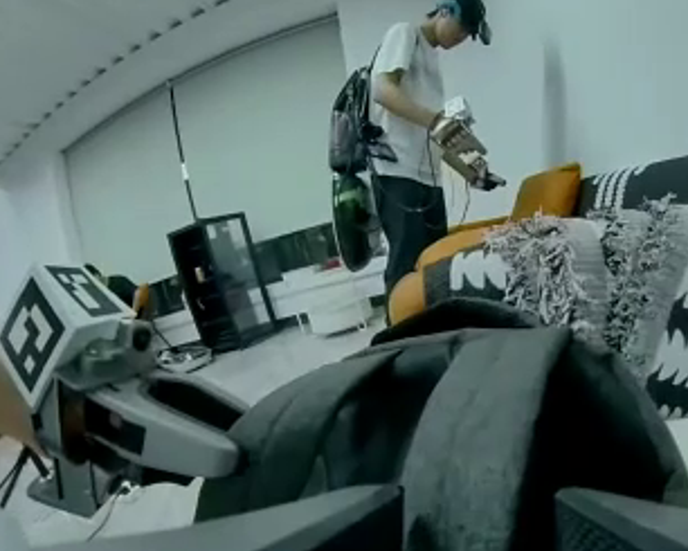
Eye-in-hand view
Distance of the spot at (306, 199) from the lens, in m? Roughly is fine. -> 3.2 m
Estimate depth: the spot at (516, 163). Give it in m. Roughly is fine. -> 2.0 m
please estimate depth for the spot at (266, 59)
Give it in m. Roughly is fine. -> 3.1 m
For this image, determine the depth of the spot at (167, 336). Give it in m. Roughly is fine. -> 3.6 m
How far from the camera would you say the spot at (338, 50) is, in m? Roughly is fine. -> 2.9 m
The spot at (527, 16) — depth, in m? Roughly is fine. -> 1.3 m
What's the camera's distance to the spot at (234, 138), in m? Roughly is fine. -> 3.3 m
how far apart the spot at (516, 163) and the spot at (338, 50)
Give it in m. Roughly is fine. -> 2.0 m
